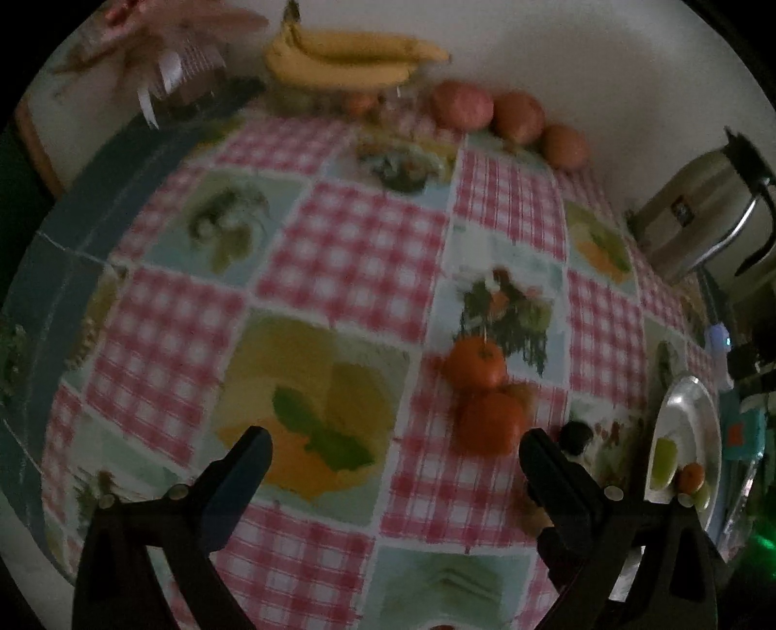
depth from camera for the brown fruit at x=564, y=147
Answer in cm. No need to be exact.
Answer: 28
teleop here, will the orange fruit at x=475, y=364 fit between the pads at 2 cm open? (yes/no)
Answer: No.
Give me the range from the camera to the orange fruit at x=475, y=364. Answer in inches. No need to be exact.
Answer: 7
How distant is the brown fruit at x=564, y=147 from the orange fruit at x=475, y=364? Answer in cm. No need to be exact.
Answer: 34
